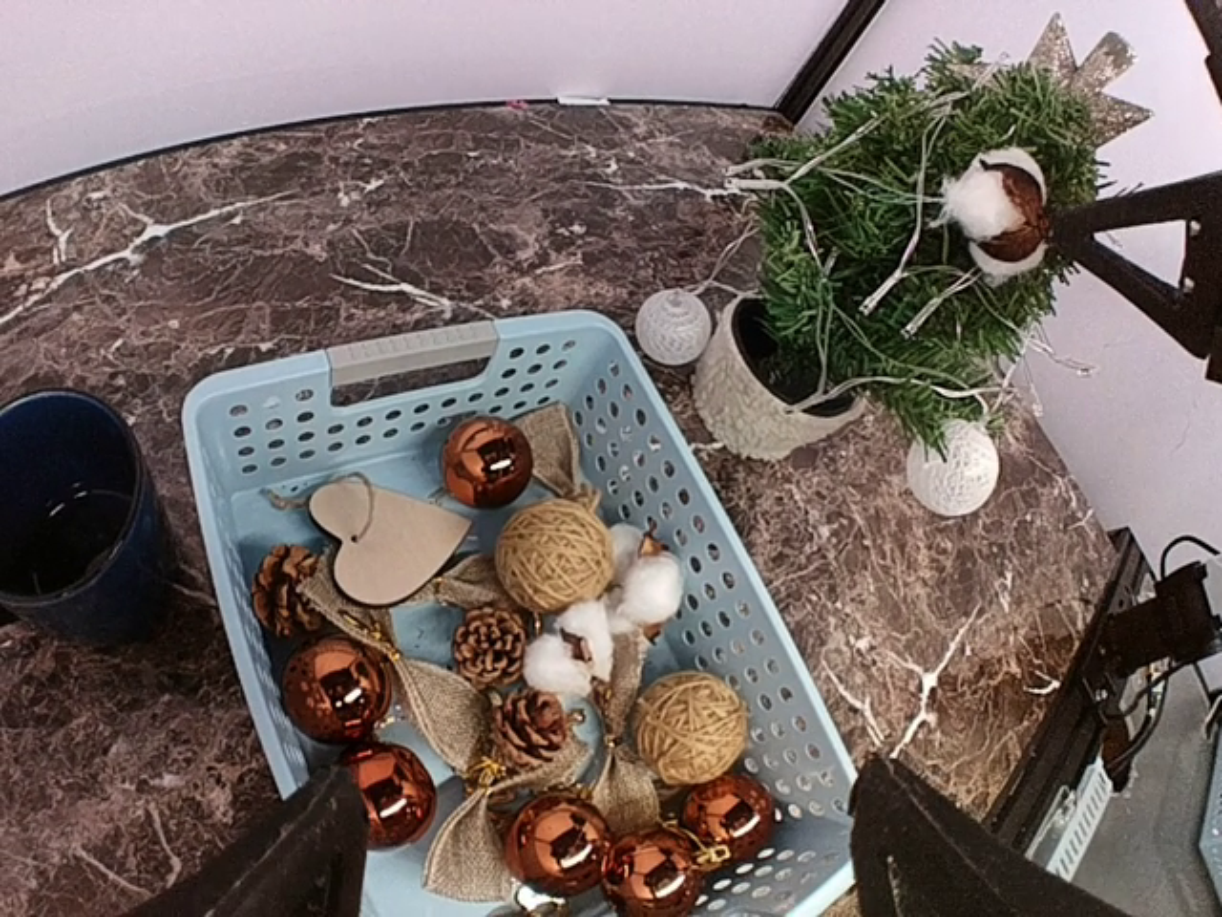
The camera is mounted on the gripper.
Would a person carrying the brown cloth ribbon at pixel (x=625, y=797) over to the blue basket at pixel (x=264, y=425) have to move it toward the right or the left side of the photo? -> left
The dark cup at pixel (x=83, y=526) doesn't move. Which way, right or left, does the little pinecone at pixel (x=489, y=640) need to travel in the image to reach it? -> left
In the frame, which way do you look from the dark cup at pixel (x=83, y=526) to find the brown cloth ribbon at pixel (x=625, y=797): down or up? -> down
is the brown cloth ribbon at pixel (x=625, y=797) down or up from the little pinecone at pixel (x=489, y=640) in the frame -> down
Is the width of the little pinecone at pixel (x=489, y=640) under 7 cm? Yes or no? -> yes
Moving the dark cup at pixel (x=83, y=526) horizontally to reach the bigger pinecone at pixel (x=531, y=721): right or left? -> right
